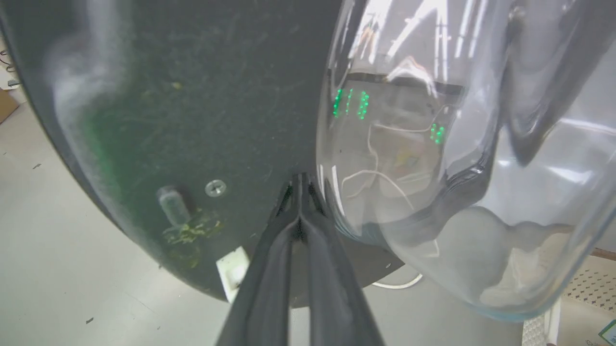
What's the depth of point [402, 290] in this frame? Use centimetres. Roughly 51.5 cm.
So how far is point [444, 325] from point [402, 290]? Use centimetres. Looks like 9.8 cm.
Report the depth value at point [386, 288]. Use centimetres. Estimated at 52.7 cm.
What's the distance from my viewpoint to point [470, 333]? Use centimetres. Somewhere near 43.1 cm.
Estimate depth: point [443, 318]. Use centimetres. It's about 46.0 cm away.
